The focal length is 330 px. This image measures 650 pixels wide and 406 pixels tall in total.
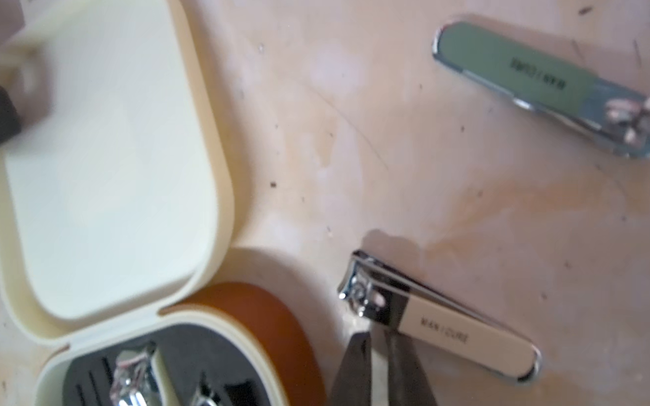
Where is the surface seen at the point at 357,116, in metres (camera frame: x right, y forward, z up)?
(0.011, 0.100, 0.025)

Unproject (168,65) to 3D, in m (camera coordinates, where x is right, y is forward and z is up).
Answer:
(-0.055, 0.124, 0.046)

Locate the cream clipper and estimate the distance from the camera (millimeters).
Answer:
[463, 336], 96 millimeters

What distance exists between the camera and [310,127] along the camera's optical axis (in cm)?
10.7

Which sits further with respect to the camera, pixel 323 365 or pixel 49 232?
pixel 49 232

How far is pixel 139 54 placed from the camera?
12.9 centimetres

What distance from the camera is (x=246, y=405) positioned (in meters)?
0.114

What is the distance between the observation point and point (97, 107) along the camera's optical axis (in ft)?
0.457

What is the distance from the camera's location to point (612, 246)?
7.8cm

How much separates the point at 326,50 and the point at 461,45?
0.135 ft

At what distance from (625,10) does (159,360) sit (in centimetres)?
16.7

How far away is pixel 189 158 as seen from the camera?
0.125m

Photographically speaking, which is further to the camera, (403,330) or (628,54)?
(403,330)

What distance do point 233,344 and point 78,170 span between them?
0.093 metres

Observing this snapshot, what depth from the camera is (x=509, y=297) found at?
9.0 cm

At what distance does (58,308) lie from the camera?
14.9 centimetres

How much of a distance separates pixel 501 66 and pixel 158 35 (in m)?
0.117

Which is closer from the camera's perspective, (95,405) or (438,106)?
(438,106)
